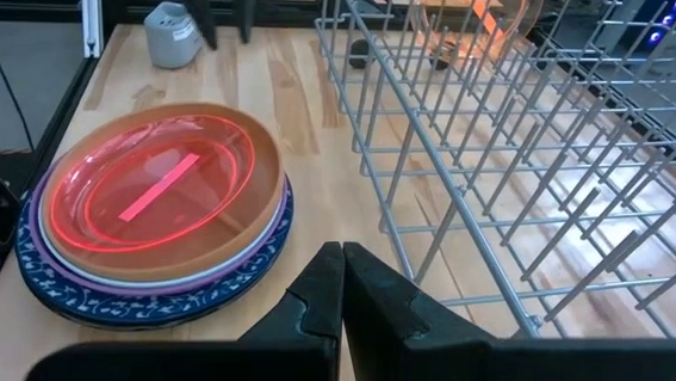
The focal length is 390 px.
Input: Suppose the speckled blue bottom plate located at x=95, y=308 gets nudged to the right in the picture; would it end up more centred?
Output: yes
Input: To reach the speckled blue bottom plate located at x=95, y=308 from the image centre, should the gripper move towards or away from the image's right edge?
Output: away from
